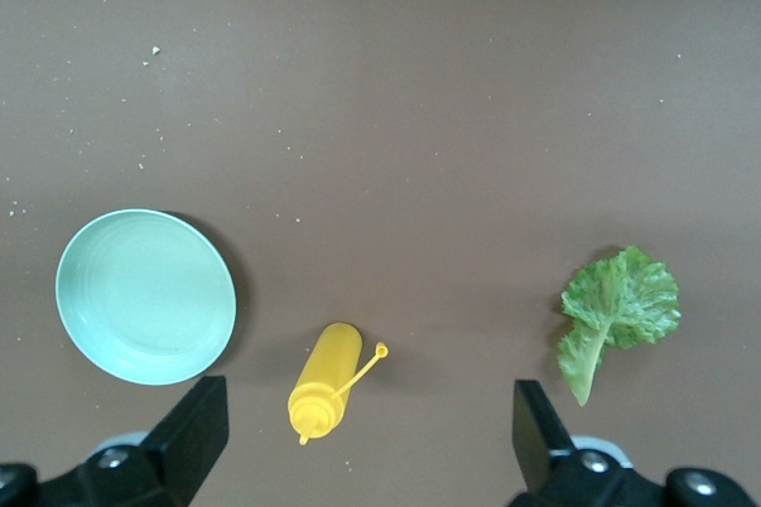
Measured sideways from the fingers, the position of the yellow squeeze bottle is 6.0 centimetres left.
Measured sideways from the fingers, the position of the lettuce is 23.8 centimetres right.
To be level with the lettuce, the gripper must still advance 33.7 centimetres.
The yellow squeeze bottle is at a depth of 40.1 centimetres.
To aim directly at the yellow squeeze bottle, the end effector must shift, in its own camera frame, down.
